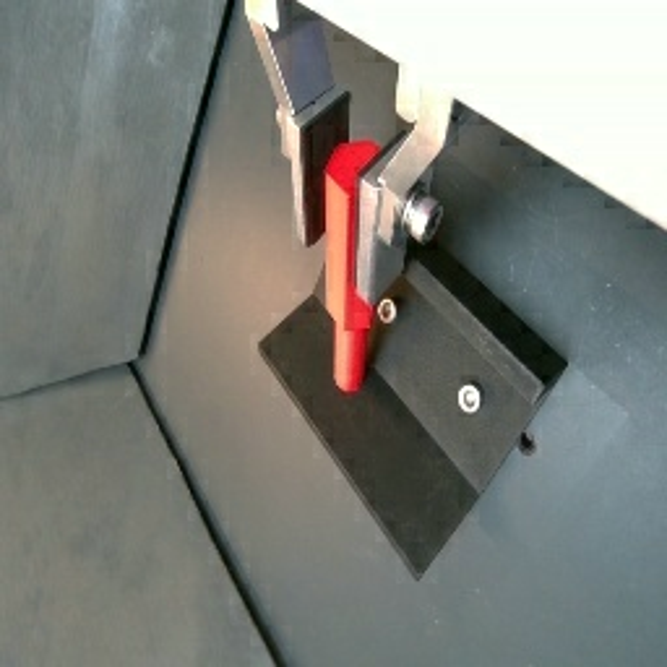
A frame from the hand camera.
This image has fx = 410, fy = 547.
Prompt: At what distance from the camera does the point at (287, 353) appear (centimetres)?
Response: 22.1 centimetres

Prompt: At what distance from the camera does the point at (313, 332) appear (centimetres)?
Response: 22.6 centimetres

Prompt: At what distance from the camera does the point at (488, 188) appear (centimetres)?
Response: 18.1 centimetres

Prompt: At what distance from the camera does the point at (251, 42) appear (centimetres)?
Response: 26.9 centimetres

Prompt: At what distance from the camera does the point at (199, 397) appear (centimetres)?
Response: 32.7 centimetres

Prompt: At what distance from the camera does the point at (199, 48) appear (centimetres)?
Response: 28.2 centimetres

